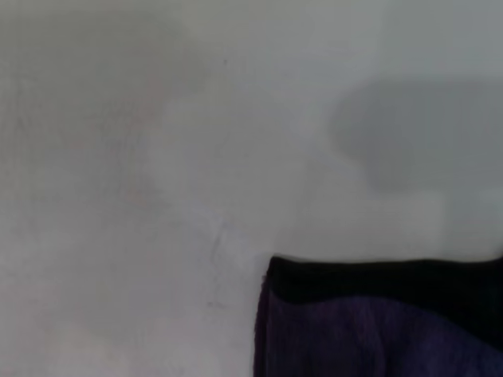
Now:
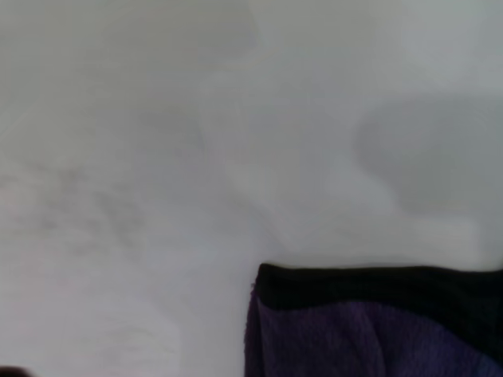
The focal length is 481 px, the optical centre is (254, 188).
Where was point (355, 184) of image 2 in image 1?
[153, 159]
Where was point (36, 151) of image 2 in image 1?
out of view
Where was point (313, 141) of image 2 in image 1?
[102, 126]
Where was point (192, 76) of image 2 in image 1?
out of view
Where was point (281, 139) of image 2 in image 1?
[70, 130]
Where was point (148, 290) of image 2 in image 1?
out of view
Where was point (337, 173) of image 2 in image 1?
[133, 152]
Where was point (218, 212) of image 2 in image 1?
[21, 214]
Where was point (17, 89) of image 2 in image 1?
out of view
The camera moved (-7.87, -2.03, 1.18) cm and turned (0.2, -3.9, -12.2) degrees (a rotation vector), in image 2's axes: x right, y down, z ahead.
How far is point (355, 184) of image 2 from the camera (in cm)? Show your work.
Same point in image 1: (153, 159)
Lens distortion: small
With the camera's turn undone = (153, 159) rotated by (-0.2, 3.9, 12.2) degrees = (195, 144)
Shift in x = 195 - 355 = -160 px
Pixels from centre = 195 - 254 = -59 px
Depth = (focal length * move right - pixels from centre * move ahead) / shift = (481 * (-7.87) - (-59) * 1.18) / (-160) = (-3785.47 - (-69.62)) / (-160) = -3715.85 / (-160) = 23.2 cm
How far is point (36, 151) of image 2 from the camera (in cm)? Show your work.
Same point in image 1: out of view, so can't triangulate
Estimated depth ≈ 21.6 cm
